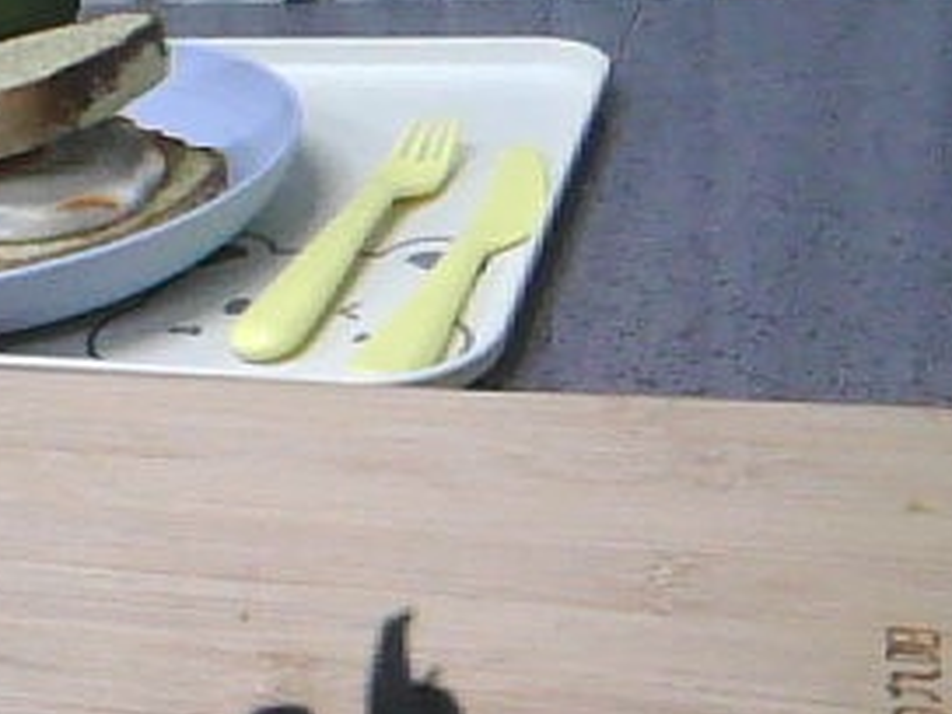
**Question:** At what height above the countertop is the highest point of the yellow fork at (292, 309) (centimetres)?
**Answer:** 1.7cm.

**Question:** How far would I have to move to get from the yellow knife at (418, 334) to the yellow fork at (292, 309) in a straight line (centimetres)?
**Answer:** 3.9cm.

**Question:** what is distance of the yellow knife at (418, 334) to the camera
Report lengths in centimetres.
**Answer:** 47.0cm.

